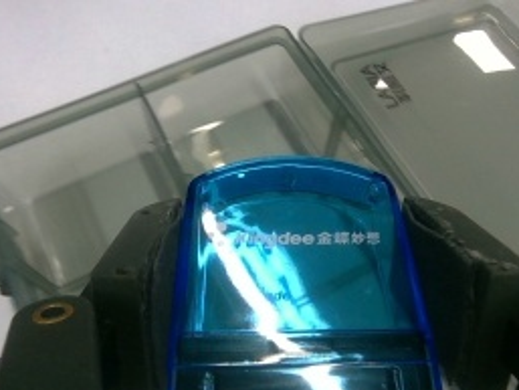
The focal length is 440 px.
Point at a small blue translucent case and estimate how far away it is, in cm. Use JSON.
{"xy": [303, 352], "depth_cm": 8.1}
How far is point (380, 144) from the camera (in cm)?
16.6
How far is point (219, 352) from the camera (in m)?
0.082
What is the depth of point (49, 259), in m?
0.181
